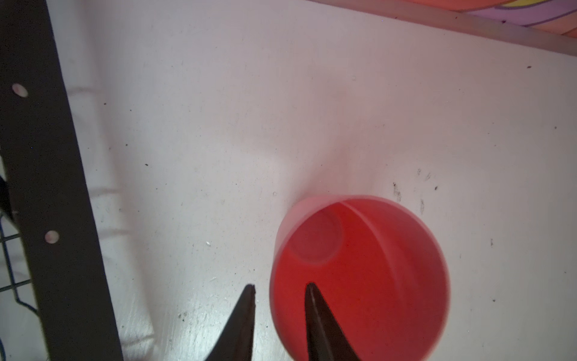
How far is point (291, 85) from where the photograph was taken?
193 millimetres

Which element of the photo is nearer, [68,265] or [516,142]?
[68,265]

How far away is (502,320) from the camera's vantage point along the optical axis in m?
0.19

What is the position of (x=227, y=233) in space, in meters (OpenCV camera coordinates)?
(-0.047, 0.047, 0.191)

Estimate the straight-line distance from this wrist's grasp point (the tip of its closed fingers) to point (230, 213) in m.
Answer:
0.11

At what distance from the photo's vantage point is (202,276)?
0.623ft

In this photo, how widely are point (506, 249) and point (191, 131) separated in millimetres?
317

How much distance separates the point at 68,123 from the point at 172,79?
0.09 metres

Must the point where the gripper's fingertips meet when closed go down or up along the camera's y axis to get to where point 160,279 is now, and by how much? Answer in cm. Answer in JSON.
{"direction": "down", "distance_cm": 3.6}

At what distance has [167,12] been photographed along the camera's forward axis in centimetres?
19.4

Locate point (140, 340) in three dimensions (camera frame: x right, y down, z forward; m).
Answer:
(-0.127, 0.141, 0.189)

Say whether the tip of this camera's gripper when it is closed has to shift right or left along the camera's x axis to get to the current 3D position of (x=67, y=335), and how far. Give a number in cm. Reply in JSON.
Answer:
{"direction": "left", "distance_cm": 13.6}

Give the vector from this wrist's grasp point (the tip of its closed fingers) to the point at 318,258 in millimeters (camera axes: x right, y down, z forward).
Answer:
(39, 16, 90)

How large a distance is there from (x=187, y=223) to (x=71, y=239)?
0.259ft

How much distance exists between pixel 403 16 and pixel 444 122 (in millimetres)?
107

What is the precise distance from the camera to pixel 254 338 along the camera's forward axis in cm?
18.9

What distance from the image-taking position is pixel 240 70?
194mm

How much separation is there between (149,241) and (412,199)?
252mm

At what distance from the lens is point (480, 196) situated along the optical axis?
0.631 feet

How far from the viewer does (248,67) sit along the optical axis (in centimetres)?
19.4

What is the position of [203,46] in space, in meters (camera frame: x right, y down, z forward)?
(-0.070, -0.120, 0.194)

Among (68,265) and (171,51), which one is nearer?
(68,265)

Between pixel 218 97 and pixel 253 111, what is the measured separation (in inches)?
1.40

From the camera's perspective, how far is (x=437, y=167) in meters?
0.19

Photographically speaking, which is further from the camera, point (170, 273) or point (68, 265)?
point (170, 273)
